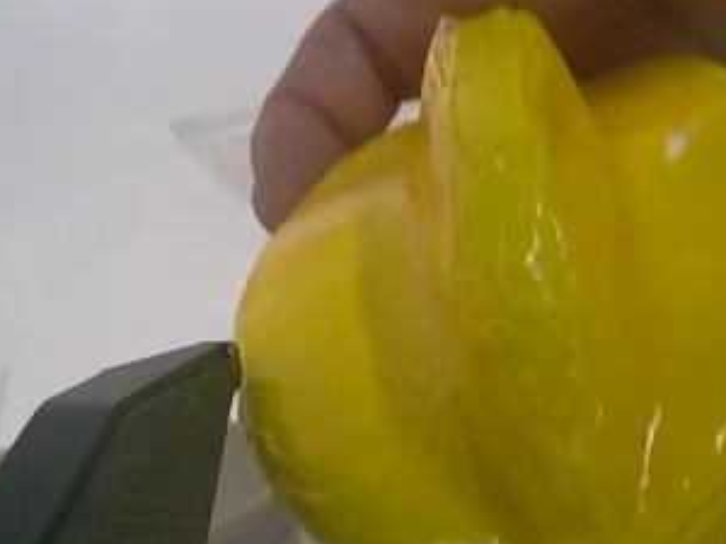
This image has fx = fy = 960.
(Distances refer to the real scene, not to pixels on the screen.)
What's the distance between the spot at <642, 354> and the spot at <71, 400>? The distance is about 4.8 centimetres.
Let me know whether the fruit at <528, 385> is farther from the camera than 14 centimetres. no
Work out how far the spot at <475, 402> is from the camera's viewpoint. 7.9 centimetres.
Can you estimate how far the spot at <584, 315> is from the fruit at <528, 385>? About 0.7 centimetres apart.
The spot at <642, 354> closer than 18 centimetres to the lens? yes
